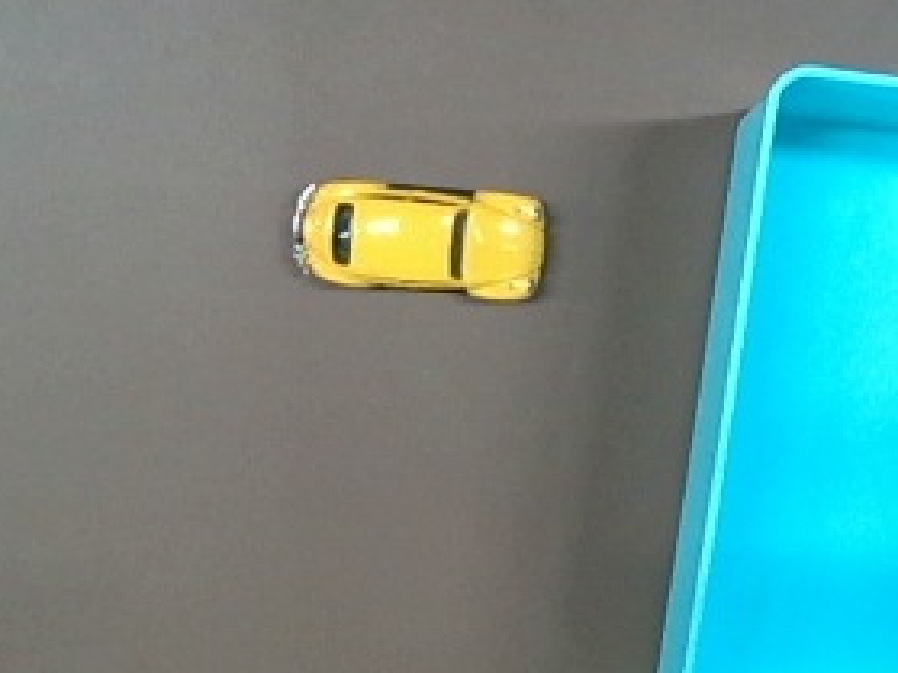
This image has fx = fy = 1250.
Q1. Hey, how wide's the yellow beetle car located at (x=362, y=230)?
A1. 4.3 cm

Q2. The yellow beetle car located at (x=362, y=230) — how long is it?
A2. 11.0 cm

